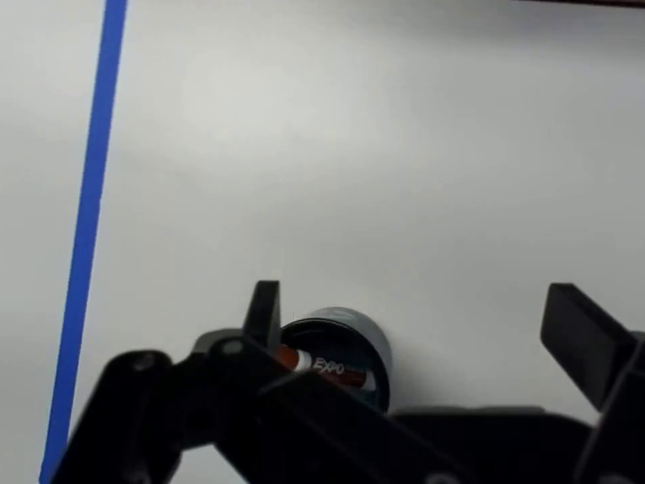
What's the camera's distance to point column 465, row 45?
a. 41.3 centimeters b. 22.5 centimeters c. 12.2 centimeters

a.

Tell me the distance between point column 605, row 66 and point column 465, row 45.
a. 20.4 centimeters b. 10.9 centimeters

b.

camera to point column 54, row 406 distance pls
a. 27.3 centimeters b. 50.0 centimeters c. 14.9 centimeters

b.

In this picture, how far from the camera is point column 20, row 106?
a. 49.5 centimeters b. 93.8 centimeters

a.

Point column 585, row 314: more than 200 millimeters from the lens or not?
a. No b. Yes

a.

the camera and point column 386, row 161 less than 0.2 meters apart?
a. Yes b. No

b.

